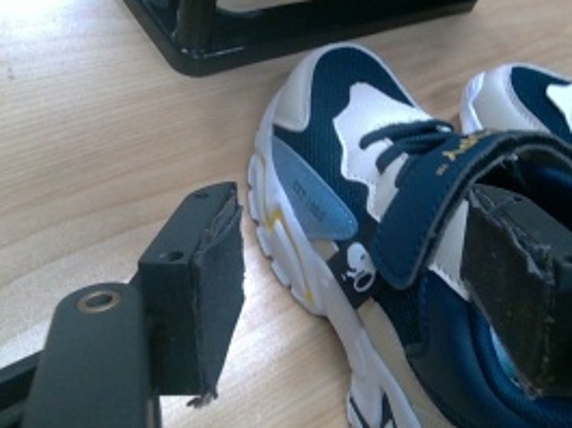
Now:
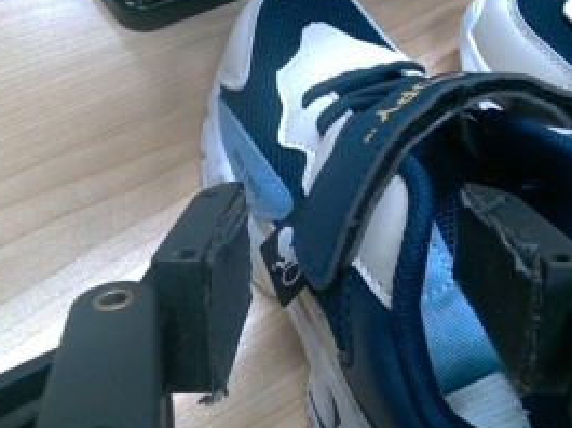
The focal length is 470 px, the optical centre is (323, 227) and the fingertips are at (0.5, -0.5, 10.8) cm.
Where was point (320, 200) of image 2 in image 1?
[398, 218]
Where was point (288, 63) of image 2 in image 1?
[341, 113]
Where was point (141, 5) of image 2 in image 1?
[195, 54]
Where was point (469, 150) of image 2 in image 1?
[520, 184]
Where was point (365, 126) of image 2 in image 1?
[434, 163]
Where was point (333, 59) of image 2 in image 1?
[379, 113]
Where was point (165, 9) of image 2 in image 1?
[214, 60]
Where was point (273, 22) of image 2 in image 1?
[326, 79]
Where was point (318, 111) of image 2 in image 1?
[377, 152]
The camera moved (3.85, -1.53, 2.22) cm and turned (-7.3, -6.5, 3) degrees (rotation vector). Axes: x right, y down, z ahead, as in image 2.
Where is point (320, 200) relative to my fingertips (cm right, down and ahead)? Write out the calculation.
Same point in image 1: (398, 218)
Lens distortion: small
Corrected for the turn = (398, 218) rotated by (7.3, 6.5, -3) degrees = (453, 151)
Parallax in x = 453 − 320 = 133 px
Pixels from centre = 453 − 323 = 130 px
Depth = (focal length × move right − pixels from centre × move ahead) ÷ parallax = (470 × 3.85 − 130 × 2.22) ÷ 133 = (1809.5 − 288.6) ÷ 133 = 1520.9 ÷ 133 = 11.4 cm
Right of the camera = (x − centre x) × depth ÷ focal length = (320 − 323) × 11.4 ÷ 470 = -0.1 cm
Down from the camera = (y − centre y) × depth ÷ focal length = (200 − 227) × 11.4 ÷ 470 = -0.7 cm
Offset = (right, down, depth) − fingertips = (-0.1, -0.7, 11.4) − (0.5, -0.5, 10.8) = (-0.6, -0.2, 0.6) cm
If I closed now, would that point be between the fingertips? maybe
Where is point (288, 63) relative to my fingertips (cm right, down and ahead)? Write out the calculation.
Same point in image 1: (341, 113)
Lens distortion: small
Corrected for the turn = (341, 113) rotated by (7.3, 6.5, -3) degrees = (389, 43)
Parallax in x = 389 − 288 = 101 px
Pixels from centre = 389 − 323 = 66 px
Depth = (focal length × move right − pixels from centre × move ahead) ÷ parallax = (470 × 3.85 − 66 × 2.22) ÷ 101 = (1809.5 − 146.52) ÷ 101 = 1662.98 ÷ 101 = 16.5 cm
Right of the camera = (x − centre x) × depth ÷ focal length = (288 − 323) × 16.5 ÷ 470 = -1.2 cm
Down from the camera = (y − centre y) × depth ÷ focal length = (63 − 227) × 16.5 ÷ 470 = -5.8 cm
Offset = (right, down, depth) − fingertips = (-1.2, -5.8, 16.5) − (0.5, -0.5, 10.8) = (-1.7, -5.3, 5.7) cm
If I closed now, would that point be between the fingertips? no
